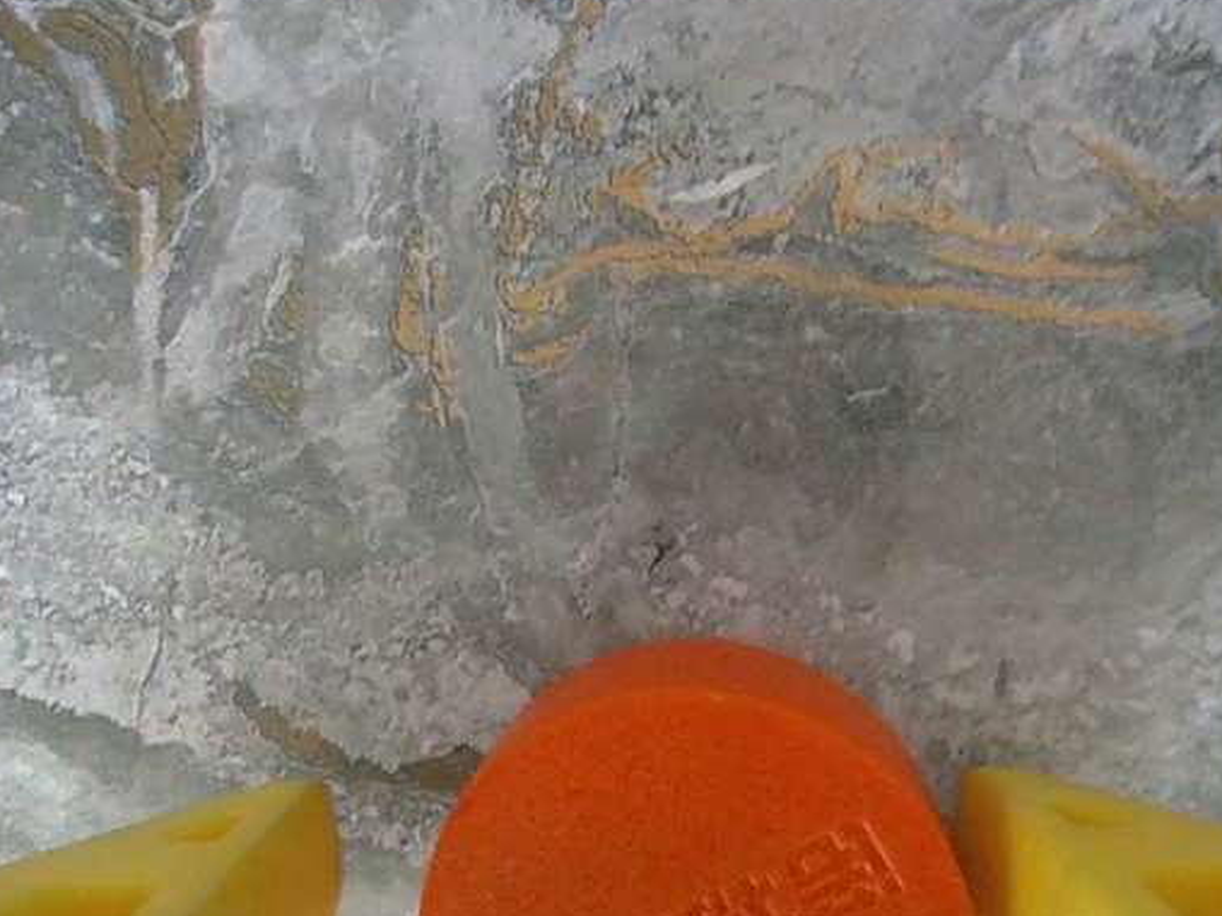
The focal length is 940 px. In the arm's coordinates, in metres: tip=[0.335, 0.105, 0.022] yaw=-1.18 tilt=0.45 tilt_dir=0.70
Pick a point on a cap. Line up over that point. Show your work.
Cap: pixel (697, 849)
Spot straight below the gripper: (645, 822)
Offset right in the picture ≈ 0.006 m
Offset up in the picture ≈ 0.001 m
Picture right, in the arm's axes = (cos(yaw), sin(yaw)) = (cos(-1.18), sin(-1.18)) = (0.381, -0.925)
Picture up, in the arm's axes = (-sin(yaw), cos(yaw)) = (0.925, 0.381)
Move = offset right · picture right + offset up · picture up = 0.006 · (0.381, -0.925) + 0.001 · (0.925, 0.381) = (0.003, -0.005) m
Goal = tip + move = (0.335, 0.105) + (0.003, -0.005) = (0.338, 0.100) m
Distance to move = √(0.003² + (-0.005)²) = 0.006 m
Lined up to begin with (within 0.02 m)? 0.006 < 0.02, so yes
